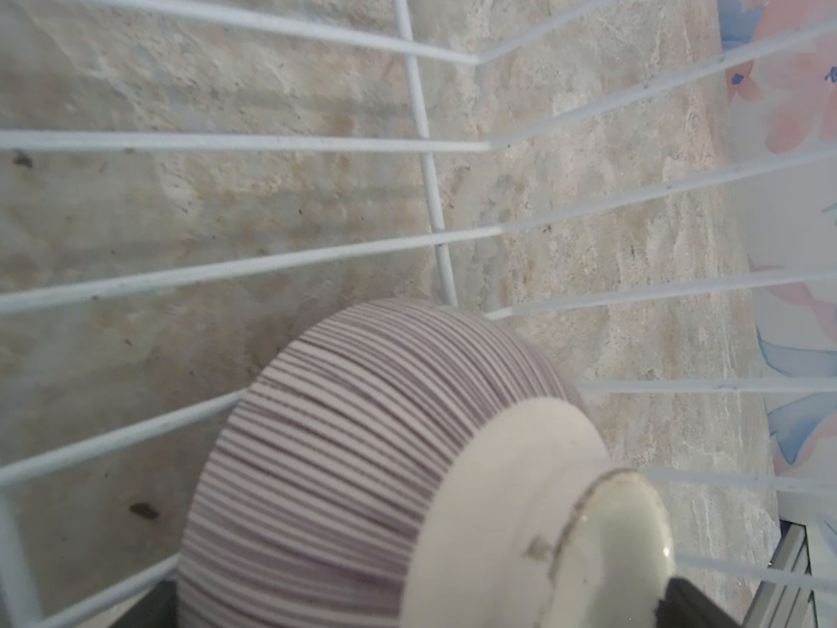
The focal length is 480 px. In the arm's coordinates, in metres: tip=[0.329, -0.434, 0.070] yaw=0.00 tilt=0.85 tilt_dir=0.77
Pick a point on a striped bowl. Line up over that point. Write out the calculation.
Striped bowl: pixel (328, 483)
Going straight down, the gripper lands at: (420, 608)
Error right in the picture ≈ -0.021 m
Error up in the picture ≈ 0.025 m
Picture right, in the arm's axes = (cos(yaw), sin(yaw)) = (cos(0.00), sin(0.00)) = (1.000, 0.000)
Picture up, in the arm's axes = (-sin(yaw), cos(yaw)) = (0.000, 1.000)
Move = error right × picture right + error up × picture up = -0.021 × (1.000, 0.000) + 0.025 × (0.000, 1.000) = (-0.021, 0.025) m
Target = tip + move = (0.329, -0.434) + (-0.021, 0.025) = (0.308, -0.409) m
Distance to move = √((-0.021)² + 0.025²) = 0.033 m
Lined up before the move (within 0.02 m)? 0.033 ≥ 0.02, so no
